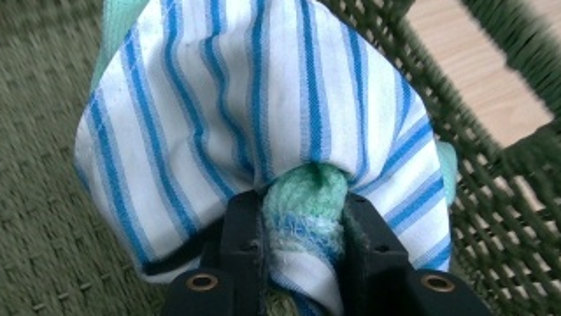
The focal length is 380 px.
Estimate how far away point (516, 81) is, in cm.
29.5
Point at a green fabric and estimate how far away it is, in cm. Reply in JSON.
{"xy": [13, 272], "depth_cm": 18.2}
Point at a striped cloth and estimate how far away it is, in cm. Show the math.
Position in the image: (246, 90)
Endpoints: (76, 138), (428, 123)
Size in pixels = sqrt((428 - 76)^2 + (138 - 123)^2) = 352 px
Actual size: about 9.4 cm
Depth = focal length * actual size / size in pixels = 380 * 9.4 / 352 = 10.1 cm
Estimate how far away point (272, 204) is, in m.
0.093
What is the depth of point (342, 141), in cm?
9.1
